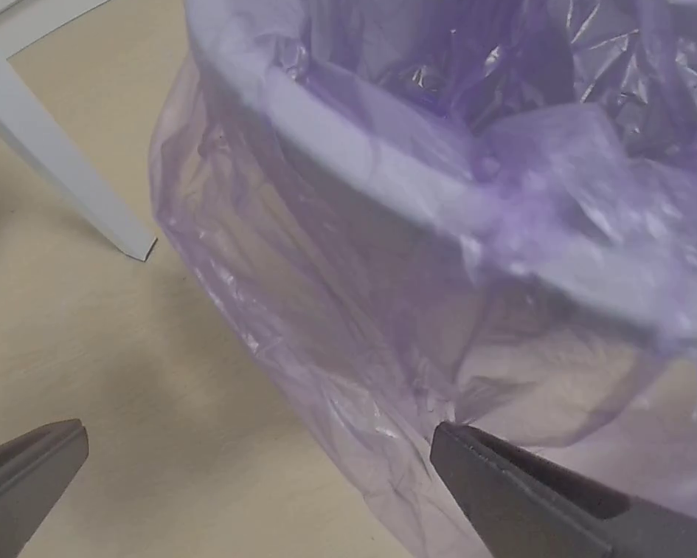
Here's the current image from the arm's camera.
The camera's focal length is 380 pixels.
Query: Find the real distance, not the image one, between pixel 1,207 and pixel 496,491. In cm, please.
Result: Just about 50.9 centimeters.
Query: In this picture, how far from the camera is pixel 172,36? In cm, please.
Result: 42.5 centimeters.
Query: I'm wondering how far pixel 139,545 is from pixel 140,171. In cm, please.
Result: ~34.2 centimeters
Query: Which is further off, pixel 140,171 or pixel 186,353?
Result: The more distant is pixel 140,171.
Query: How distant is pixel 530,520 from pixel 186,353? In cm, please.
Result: Best guess: 26.8 centimeters.
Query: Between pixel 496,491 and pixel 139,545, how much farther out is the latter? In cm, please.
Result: Pixel 139,545 is 15.0 centimeters farther back.
